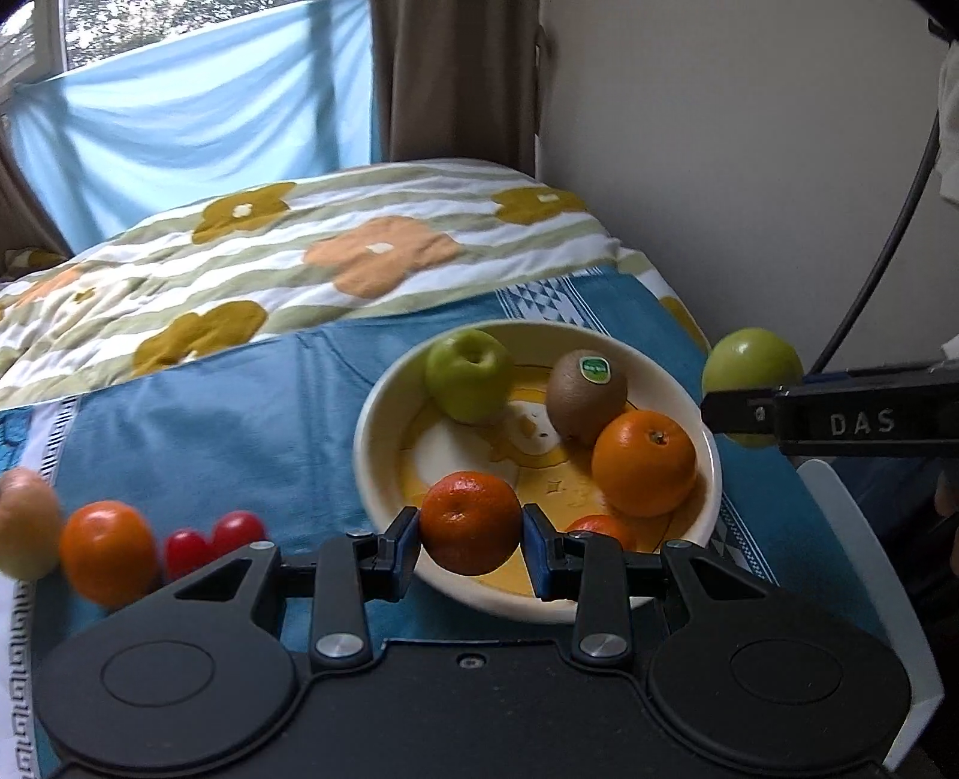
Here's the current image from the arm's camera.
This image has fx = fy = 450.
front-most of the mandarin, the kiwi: the mandarin
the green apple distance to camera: 24.6 cm
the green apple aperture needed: 5.2 cm
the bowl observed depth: 25.3 cm
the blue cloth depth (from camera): 28.4 cm
